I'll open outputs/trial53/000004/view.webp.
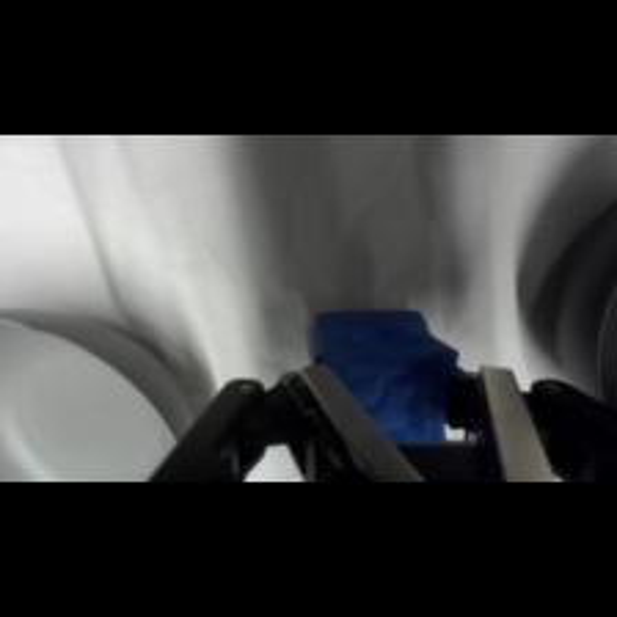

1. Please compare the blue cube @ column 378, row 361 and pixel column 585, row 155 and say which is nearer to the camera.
blue cube @ column 378, row 361
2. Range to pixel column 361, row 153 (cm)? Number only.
17.2
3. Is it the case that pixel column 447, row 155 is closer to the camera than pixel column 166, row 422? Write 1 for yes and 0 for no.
0
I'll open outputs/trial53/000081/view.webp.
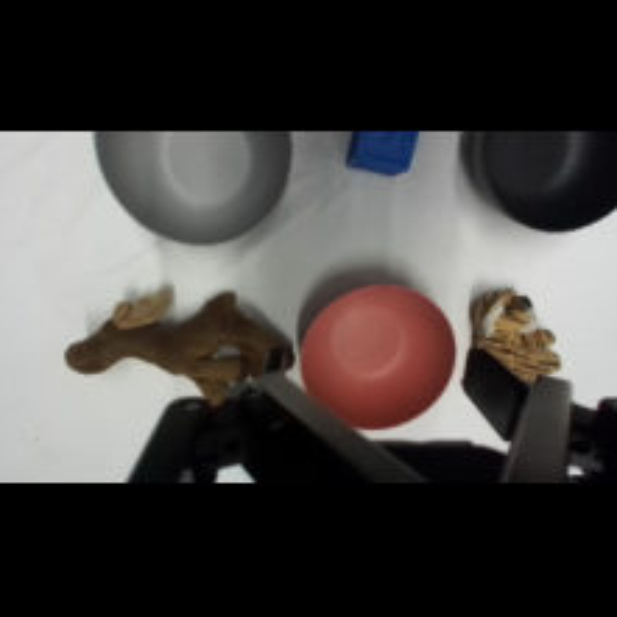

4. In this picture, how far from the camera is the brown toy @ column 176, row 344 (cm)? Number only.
36.0
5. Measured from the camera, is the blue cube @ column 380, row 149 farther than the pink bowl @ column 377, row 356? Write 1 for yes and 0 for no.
0
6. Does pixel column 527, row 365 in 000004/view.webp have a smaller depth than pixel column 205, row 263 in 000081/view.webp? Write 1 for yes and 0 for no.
1
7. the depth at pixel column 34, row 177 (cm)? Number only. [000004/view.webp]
17.8
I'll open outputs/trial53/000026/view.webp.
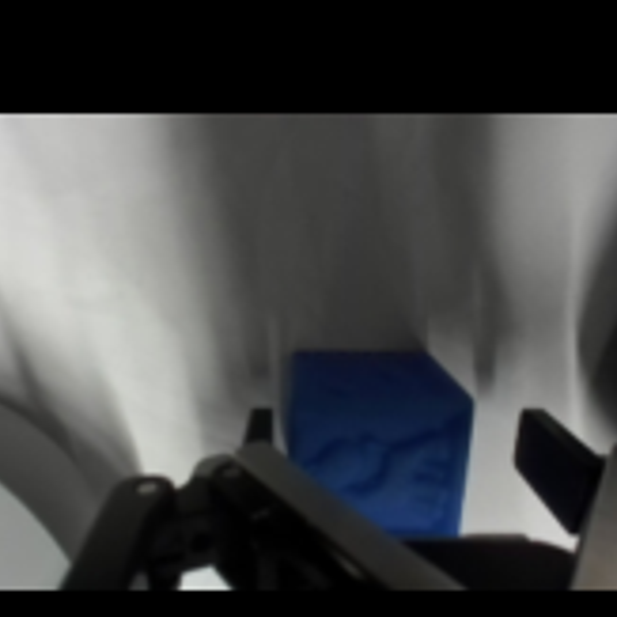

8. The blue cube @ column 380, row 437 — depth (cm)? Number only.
13.8
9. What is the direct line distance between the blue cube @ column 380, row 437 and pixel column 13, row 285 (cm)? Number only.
14.6
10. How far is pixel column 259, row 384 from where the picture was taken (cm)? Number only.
18.1
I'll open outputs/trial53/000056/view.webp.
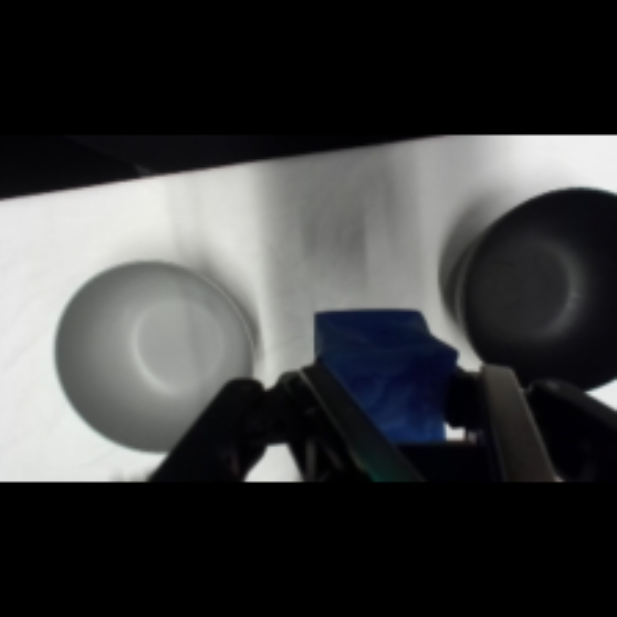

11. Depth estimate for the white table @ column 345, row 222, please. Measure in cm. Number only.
33.2
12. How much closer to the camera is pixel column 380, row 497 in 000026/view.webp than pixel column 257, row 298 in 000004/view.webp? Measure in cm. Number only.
5.2
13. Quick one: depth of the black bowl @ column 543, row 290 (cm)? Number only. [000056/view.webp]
33.8
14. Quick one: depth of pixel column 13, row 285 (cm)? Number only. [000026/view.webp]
17.4
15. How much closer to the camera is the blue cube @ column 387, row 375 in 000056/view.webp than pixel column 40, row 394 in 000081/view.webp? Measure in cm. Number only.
30.0
